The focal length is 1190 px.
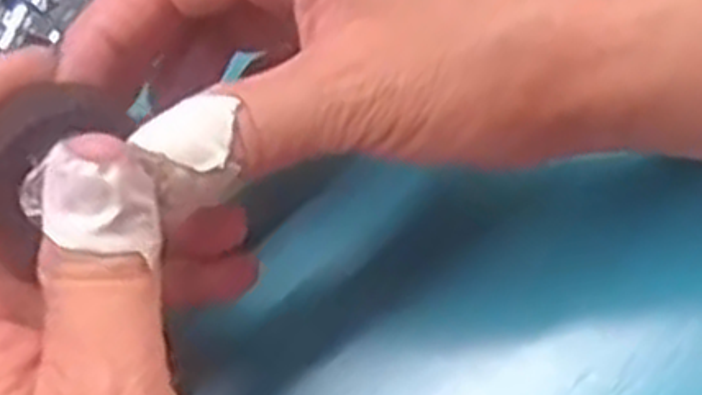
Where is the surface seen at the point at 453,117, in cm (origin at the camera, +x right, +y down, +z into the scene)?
(2.3, -1.8, 27.1)

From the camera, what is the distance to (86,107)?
0.950 feet

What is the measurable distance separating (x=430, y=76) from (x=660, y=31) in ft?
0.181

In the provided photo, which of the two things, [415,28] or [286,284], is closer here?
[415,28]

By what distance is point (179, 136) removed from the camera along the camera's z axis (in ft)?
0.895

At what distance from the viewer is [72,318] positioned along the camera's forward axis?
0.252 meters

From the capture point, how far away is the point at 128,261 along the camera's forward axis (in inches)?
10.08

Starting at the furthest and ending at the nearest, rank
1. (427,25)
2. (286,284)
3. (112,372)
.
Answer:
(286,284), (427,25), (112,372)

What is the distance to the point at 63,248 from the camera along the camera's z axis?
25.6 centimetres

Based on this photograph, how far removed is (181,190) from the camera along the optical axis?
0.894 feet

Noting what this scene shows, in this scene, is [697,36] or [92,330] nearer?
[92,330]

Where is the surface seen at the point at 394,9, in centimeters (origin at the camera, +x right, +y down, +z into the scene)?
(1.0, -4.3, 27.1)

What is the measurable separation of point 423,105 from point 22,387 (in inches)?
4.05

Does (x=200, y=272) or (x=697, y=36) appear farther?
(x=200, y=272)

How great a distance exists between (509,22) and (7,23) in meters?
0.177

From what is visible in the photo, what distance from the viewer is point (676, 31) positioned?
0.273 m

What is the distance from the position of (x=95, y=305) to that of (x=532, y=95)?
0.105 m

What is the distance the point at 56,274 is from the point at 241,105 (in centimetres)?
5.6

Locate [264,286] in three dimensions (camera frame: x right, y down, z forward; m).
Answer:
(-0.025, 0.026, 0.355)

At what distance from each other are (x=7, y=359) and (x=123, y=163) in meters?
0.046

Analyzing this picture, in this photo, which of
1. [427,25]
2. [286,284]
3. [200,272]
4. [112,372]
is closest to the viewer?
[112,372]

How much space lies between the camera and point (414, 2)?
0.270 meters

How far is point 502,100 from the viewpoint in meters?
0.270
